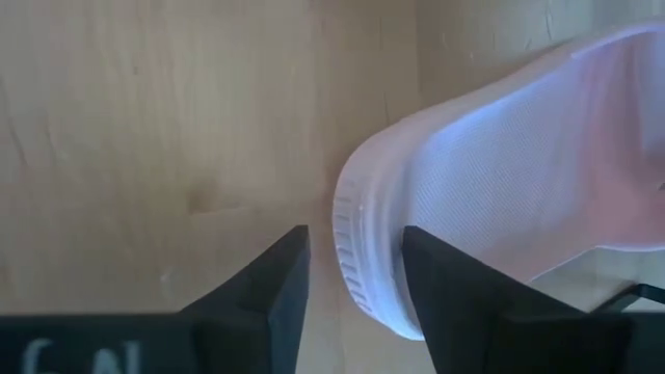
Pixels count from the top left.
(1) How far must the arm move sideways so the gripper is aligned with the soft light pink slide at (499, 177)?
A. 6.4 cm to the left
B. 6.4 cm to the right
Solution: B. 6.4 cm to the right
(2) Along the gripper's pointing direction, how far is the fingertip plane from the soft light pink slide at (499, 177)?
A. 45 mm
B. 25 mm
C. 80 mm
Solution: A. 45 mm
